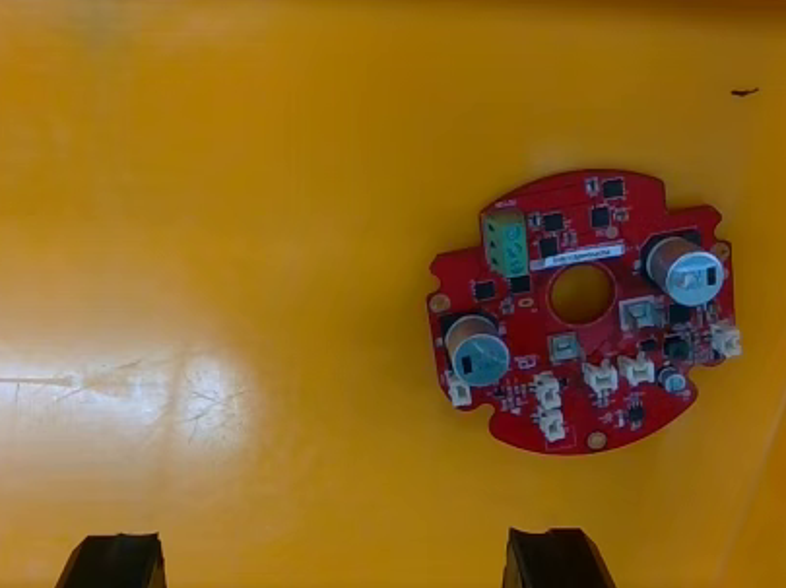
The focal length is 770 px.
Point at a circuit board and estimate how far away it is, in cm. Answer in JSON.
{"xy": [581, 309], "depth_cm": 23.2}
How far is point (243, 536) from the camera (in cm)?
26.9
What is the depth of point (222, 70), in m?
0.20
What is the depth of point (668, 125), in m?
0.21
